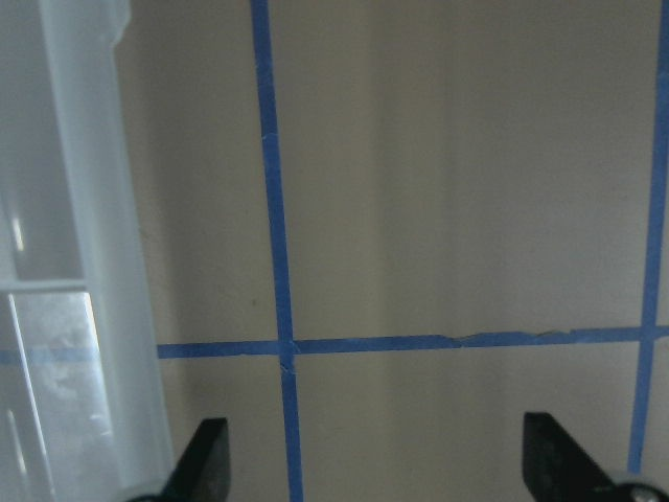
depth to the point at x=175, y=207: 12.0 inches.
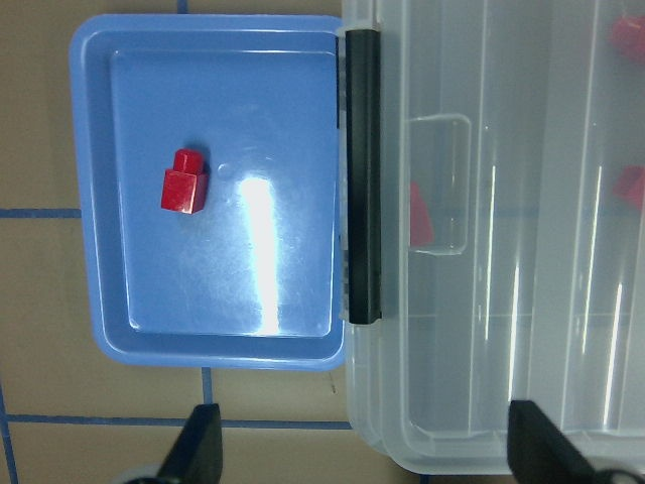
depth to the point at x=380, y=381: 12.1 inches.
